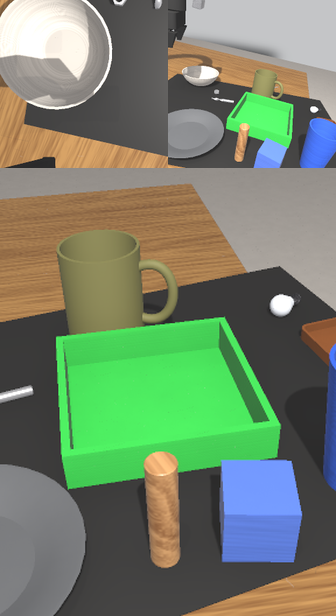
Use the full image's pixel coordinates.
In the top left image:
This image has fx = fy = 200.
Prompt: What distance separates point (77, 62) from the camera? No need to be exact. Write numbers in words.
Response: Twenty-eight centimetres

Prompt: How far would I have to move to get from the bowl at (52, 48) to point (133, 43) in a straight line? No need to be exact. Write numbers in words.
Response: Eleven centimetres

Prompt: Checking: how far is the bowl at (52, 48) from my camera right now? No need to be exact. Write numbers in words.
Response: Twenty-eight centimetres

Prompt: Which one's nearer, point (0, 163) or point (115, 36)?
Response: Point (115, 36)

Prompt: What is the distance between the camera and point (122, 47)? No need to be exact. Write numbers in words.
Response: Twenty-six centimetres

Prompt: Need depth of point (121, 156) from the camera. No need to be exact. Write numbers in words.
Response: Twenty-nine centimetres

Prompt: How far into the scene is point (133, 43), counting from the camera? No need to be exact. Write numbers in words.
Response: Twenty-six centimetres

